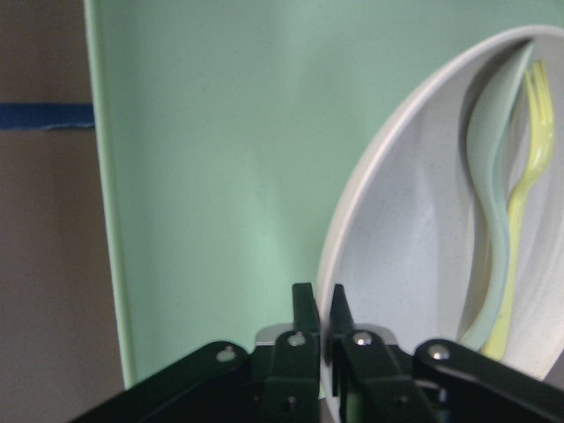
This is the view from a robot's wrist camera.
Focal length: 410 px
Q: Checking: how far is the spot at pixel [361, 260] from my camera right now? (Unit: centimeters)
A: 16.5 centimeters
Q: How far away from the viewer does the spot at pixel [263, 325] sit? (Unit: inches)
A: 9.5 inches
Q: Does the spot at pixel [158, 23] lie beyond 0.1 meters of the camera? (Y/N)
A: Y
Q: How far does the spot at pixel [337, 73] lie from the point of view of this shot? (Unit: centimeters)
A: 23.1 centimeters
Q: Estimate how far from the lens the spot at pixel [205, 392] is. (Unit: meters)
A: 0.097 meters
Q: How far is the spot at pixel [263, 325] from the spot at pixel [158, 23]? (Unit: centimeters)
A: 16.6 centimeters
